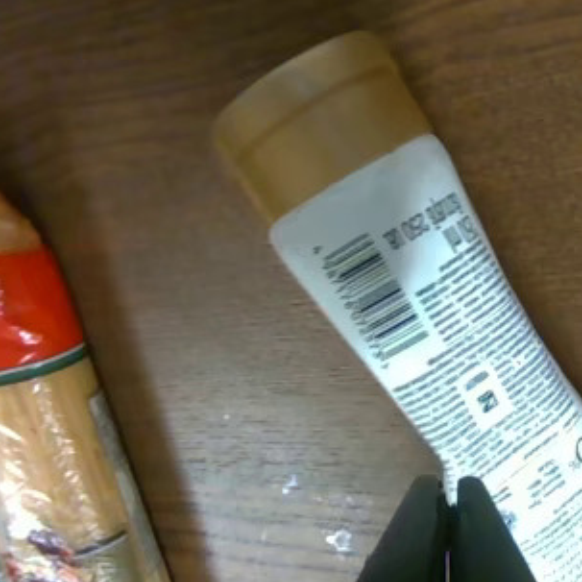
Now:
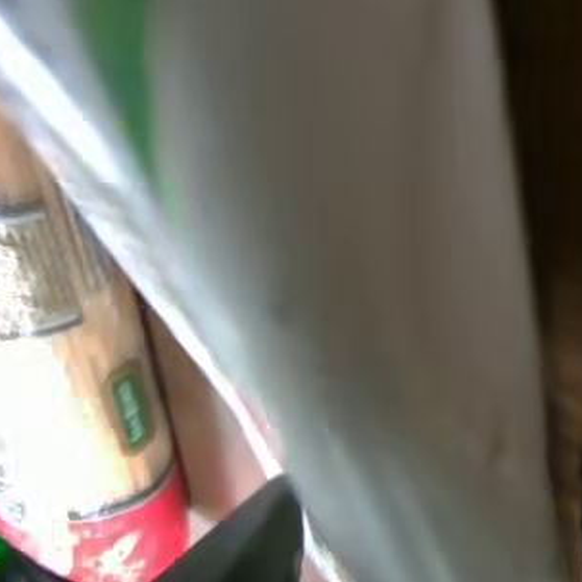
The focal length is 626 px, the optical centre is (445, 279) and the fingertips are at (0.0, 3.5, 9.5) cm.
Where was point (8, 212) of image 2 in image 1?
[113, 538]
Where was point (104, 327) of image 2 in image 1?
out of view
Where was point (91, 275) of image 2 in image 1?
[148, 565]
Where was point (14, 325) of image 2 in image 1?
out of view
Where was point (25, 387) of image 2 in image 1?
out of view
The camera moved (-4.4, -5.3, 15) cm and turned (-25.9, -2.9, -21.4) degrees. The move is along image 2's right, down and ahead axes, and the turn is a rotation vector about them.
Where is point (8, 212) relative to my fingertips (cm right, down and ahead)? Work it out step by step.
Match in image 1: (113, 538)
Lens distortion: small
With the camera's turn undone = (113, 538) rotated by (25.9, 2.9, 21.4) degrees = (147, 123)
Shift in x = 147 - 8 = 139 px
Pixels from centre = 147 - 445 = -298 px
Depth = (focal length * move right - pixels from centre * move ahead) / shift = (626 * (-4.4) - (-298) * 15) / 139 = (-2754.4 - (-4470)) / 139 = 1715.6 / 139 = 12.3 cm
Right of the camera ≈ -8.7 cm
Down from the camera ≈ -1.4 cm
From the fingertips = (right, down, depth) - fingertips = (-8.7, -1.4, 12.3) - (0.0, 3.5, 9.5) = (-8.7, -4.9, 2.8) cm
Between the fingers? no
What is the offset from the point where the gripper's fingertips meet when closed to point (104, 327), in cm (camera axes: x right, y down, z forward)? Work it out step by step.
Match in image 1: out of view, so can't triangulate
Depth by eye ≈ 14.3 cm
Right of the camera = (x - centre x) * depth / focal length = (104 - 445) * 14.3 / 626 = -7.8 cm
Down from the camera = (y - centre y) * depth / focal length = (327 - 279) * 14.3 / 626 = 1.1 cm
From the fingertips = (right, down, depth) - fingertips = (-7.8, 1.1, 14.3) - (0.0, 3.5, 9.5) = (-7.8, -2.4, 4.8) cm
Between the fingers? no
